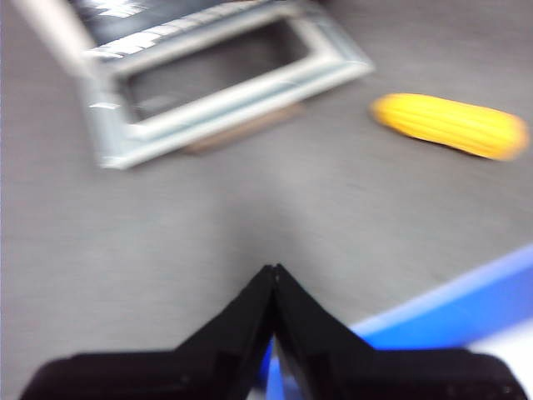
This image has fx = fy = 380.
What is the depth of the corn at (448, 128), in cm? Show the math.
True size ≈ 4.3 cm
Edge pixels: (444, 144), (455, 102)
Size in the image = sqrt((455 - 444)^2 + (144 - 102)^2) = 43 px
Depth = focal length * true size / size in the image = 380 * 4.3 / 43 = 38.0 cm
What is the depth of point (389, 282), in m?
0.34
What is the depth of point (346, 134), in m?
0.42
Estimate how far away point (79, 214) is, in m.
0.41
